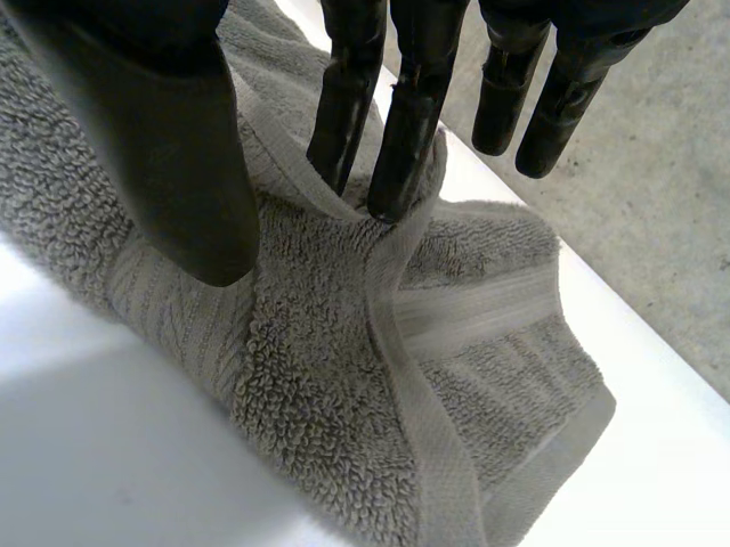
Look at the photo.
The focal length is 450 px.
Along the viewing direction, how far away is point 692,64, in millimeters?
492 mm from the camera.
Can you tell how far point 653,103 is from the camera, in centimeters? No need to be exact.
Looks like 52 cm.
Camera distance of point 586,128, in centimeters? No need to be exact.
56 cm from the camera.
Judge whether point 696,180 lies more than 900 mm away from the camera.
No
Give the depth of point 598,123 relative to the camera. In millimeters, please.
About 550 mm from the camera.
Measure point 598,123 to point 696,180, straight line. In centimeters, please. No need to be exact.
Roughly 13 cm.
